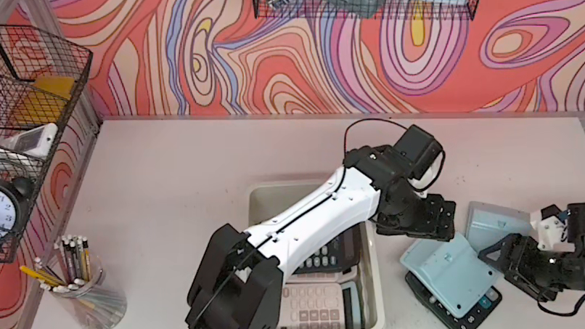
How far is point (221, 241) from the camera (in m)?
0.571
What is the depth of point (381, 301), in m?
0.789
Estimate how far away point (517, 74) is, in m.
1.187
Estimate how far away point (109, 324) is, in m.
0.904
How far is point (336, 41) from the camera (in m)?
1.123
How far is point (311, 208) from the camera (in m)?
0.616
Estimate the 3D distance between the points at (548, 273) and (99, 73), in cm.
97.8
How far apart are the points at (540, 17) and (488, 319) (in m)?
0.609
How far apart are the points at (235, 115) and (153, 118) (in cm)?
19.4
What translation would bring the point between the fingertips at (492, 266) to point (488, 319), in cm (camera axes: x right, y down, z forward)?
-0.9, 9.0, -0.7
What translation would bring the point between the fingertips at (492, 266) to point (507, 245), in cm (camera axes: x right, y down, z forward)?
-0.1, -4.7, -7.8
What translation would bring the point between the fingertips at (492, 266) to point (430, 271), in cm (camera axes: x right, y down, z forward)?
-11.3, 0.5, -2.4
